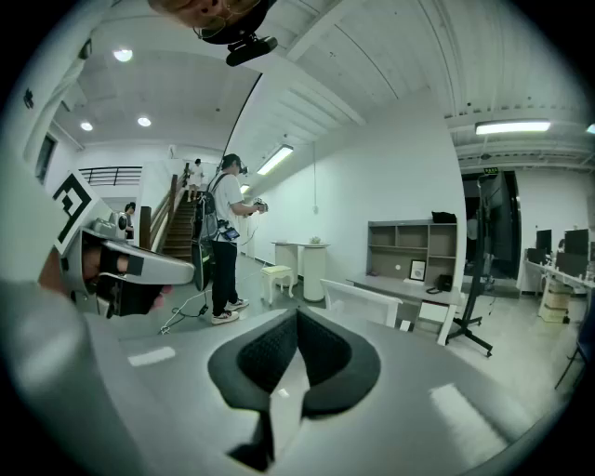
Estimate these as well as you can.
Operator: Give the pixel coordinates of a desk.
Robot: (409, 288)
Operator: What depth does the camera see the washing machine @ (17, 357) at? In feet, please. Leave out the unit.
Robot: no washing machine visible
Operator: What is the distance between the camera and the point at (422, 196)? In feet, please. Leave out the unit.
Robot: 3.6
